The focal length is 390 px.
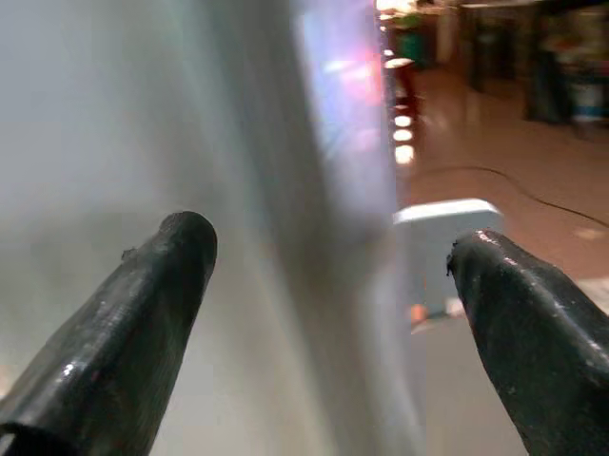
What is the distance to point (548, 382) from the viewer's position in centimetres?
6.4

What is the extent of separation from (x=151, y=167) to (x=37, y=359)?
0.063 meters

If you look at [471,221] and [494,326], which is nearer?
[494,326]

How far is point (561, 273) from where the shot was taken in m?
0.074

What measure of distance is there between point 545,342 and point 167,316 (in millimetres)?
67

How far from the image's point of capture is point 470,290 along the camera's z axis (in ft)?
0.301

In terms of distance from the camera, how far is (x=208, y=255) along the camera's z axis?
0.094 meters

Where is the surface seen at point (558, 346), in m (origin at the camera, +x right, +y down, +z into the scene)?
(0.041, 0.020, 0.062)

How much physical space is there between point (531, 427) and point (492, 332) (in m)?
0.018

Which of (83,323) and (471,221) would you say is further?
(471,221)

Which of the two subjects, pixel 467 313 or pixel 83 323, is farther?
pixel 467 313

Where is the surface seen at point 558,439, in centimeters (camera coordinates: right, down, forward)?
(4.3, 3.6, 6.4)

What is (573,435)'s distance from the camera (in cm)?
6.1

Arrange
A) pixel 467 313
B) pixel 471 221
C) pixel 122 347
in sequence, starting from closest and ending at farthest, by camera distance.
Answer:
pixel 122 347, pixel 467 313, pixel 471 221

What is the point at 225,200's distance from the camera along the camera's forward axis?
112 mm

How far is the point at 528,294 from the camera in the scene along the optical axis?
0.070m

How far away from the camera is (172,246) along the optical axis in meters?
0.080

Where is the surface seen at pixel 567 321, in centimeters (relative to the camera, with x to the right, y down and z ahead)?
(4.3, 1.6, 6.2)

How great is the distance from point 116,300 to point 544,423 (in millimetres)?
77

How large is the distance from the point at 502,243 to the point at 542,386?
0.032 m

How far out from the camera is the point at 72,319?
6.1 cm

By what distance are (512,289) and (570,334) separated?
0.015 meters

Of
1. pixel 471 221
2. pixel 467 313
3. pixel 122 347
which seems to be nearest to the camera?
pixel 122 347
